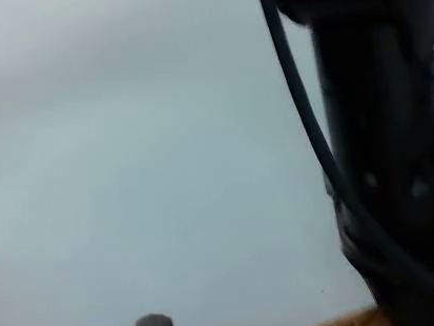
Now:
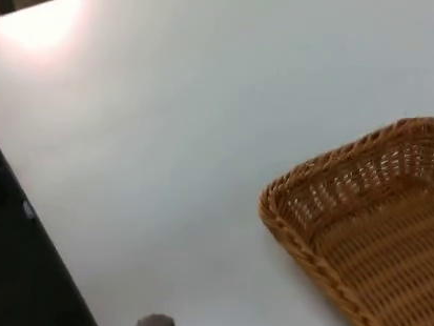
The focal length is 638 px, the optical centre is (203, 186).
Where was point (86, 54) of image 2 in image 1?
[58, 14]
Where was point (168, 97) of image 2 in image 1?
[157, 123]
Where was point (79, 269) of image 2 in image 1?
out of view
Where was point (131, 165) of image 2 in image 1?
[90, 245]
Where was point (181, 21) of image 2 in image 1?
out of view
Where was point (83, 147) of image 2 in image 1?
[29, 197]
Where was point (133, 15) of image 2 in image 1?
out of view
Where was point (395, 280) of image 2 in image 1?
out of view
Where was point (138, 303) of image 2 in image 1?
out of view
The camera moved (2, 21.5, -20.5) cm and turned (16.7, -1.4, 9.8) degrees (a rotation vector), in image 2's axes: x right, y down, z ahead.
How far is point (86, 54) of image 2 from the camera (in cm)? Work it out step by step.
Match in image 1: (58, 14)
Lens distortion: small
With the camera's turn undone = (58, 14) rotated by (-16.7, 1.4, -9.8) degrees = (68, 228)
Shift in y = 228 - 54 = 174 px
Pixels from centre = 228 - 186 = 42 px
Depth = (focal length × move down - pixels from centre × move ahead) / shift = (638 × 21.5 - 42 × (-20.5)) / 174 = (13717 - (-861)) / 174 = 14578 / 174 = 83.8 cm
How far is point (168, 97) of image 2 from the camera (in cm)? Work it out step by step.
Match in image 1: (157, 123)
Lens distortion: small
With the camera's turn undone = (157, 123) rotated by (-16.7, 1.4, -9.8) degrees = (178, 317)
Shift in y = 317 - 97 = 220 px
Pixels from centre = 317 - 186 = 131 px
Depth = (focal length × move down - pixels from centre × move ahead) / shift = (638 × 21.5 - 131 × (-20.5)) / 220 = (13717 - (-2685.5)) / 220 = 16402.5 / 220 = 74.6 cm
